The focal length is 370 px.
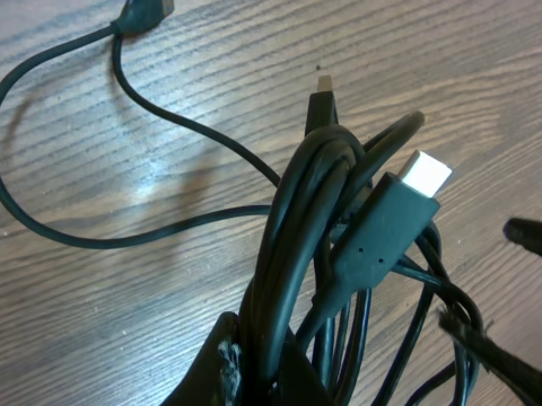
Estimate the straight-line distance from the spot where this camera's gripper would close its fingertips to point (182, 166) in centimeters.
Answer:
15.6

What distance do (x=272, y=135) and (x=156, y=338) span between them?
6.06 inches

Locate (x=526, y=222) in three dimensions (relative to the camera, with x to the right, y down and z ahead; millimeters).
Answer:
(101, 8, 147)

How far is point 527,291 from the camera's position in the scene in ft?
1.248

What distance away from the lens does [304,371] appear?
0.212 feet

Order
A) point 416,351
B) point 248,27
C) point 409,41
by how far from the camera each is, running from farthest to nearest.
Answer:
point 416,351 > point 409,41 > point 248,27

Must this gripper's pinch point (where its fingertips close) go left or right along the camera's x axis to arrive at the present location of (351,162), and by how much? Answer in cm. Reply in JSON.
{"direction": "right", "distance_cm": 2.3}

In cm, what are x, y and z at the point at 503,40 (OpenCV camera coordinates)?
(21.4, -15.0, 34.1)

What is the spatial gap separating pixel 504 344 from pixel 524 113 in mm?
230

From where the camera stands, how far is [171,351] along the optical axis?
0.235m

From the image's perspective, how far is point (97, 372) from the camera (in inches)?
8.57

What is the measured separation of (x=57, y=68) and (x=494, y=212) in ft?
1.224

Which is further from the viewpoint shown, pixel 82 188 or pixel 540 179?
pixel 540 179

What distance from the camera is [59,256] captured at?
0.674 ft

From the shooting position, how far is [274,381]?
7.2 centimetres

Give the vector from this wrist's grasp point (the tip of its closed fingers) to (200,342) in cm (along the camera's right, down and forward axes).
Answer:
(-4.4, 5.9, 14.8)

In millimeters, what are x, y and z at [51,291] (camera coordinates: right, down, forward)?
(-126, 51, 205)

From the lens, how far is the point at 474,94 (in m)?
0.331

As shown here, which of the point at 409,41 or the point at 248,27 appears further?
the point at 409,41

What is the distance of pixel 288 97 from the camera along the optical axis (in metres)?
0.257

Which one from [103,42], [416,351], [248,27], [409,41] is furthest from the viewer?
[416,351]

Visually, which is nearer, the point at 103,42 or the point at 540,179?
the point at 103,42

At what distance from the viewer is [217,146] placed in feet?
0.783

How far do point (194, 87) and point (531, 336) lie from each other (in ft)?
1.363

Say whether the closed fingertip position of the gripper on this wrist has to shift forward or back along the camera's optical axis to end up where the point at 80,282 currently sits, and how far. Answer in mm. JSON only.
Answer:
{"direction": "forward", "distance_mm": 116}

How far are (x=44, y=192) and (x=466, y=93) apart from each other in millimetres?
338

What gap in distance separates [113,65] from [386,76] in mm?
200
